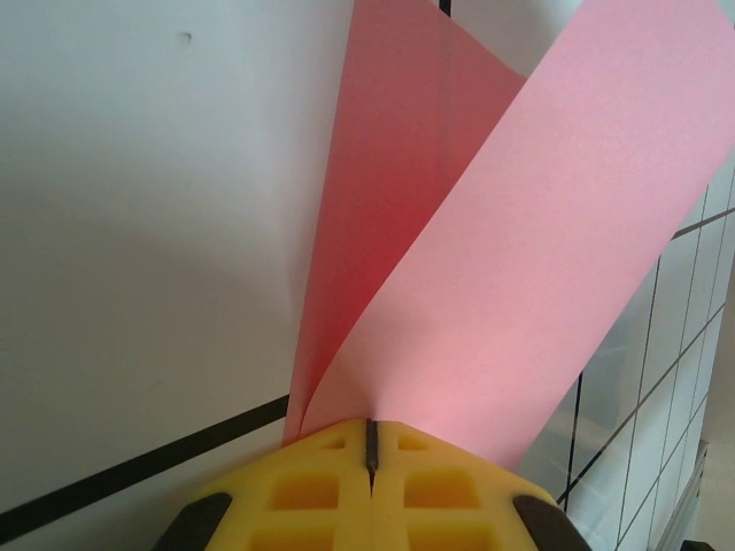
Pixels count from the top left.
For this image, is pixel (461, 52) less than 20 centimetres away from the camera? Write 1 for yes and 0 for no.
1
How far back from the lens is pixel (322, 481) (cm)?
7.1 centimetres
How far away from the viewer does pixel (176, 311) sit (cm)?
6.3 centimetres
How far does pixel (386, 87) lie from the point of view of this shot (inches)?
3.3 inches
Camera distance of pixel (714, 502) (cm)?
57.2 centimetres
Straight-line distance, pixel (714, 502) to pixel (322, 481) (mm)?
719 millimetres
